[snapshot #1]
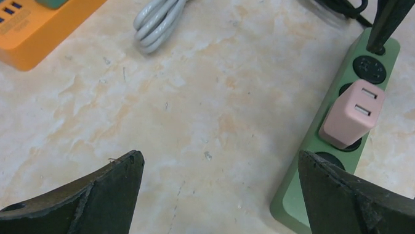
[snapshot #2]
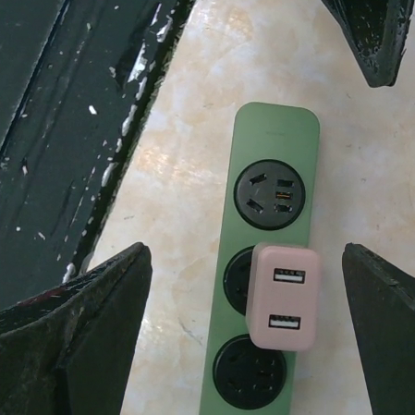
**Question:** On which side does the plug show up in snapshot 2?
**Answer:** Right.

